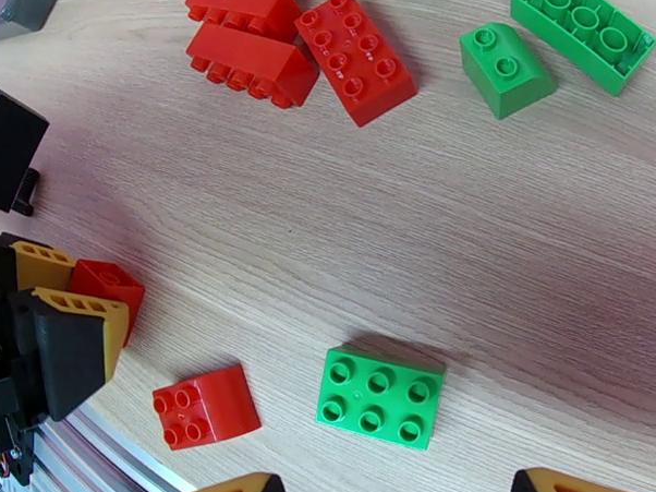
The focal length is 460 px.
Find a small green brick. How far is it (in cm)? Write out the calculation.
Pixel: (372, 396)
Edge pixels: (323, 384), (436, 413)
Apparent size = √((436 − 323)² + (413 − 384)²) = 117 px
Real size ≈ 4.7 cm
Depth = focal length × real size ÷ apparent size = 460 × 4.7 ÷ 117 = 18.5 cm
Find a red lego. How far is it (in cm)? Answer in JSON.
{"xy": [369, 79], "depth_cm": 18.6}
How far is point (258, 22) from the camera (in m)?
0.192
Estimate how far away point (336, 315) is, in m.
0.201
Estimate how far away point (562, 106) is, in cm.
18.6
